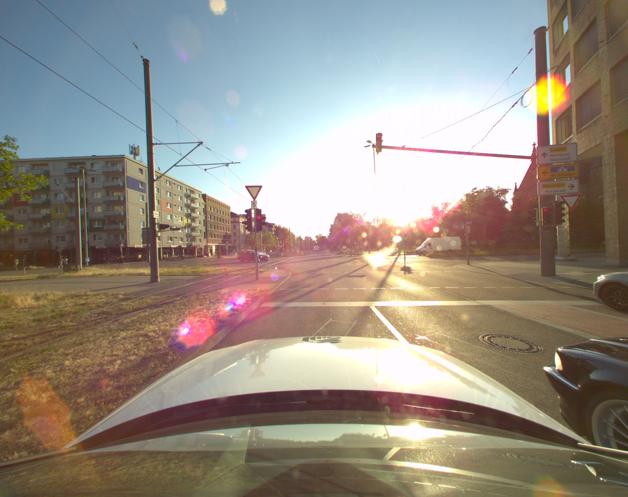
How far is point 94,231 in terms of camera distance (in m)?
46.2

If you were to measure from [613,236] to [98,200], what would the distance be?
225ft

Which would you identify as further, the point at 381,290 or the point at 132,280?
the point at 132,280

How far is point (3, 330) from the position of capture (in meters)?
5.08

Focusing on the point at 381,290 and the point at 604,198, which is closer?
the point at 381,290

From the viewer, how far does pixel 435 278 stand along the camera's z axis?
1143 centimetres

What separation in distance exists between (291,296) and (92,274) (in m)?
17.1

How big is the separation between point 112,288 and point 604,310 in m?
16.4

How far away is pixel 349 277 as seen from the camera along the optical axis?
12149 millimetres

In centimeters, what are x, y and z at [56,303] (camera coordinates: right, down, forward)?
(-838, 179, 753)

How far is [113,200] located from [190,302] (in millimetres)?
53237

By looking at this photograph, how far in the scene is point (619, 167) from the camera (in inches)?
482

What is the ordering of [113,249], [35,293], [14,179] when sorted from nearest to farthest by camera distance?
[14,179]
[35,293]
[113,249]

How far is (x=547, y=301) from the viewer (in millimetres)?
6484

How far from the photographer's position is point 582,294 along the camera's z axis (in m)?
7.27

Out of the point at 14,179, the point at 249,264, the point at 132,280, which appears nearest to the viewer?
the point at 14,179

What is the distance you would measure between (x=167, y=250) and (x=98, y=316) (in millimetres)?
65537

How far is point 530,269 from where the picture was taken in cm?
1354

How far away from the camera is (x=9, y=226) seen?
6.92 metres

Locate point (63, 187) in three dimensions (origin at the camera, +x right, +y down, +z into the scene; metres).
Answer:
(-50.31, -11.65, 46.33)

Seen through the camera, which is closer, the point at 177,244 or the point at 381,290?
the point at 381,290

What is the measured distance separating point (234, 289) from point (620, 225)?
19.4 m

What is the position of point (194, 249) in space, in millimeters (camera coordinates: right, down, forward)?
(-37231, 673, 70853)
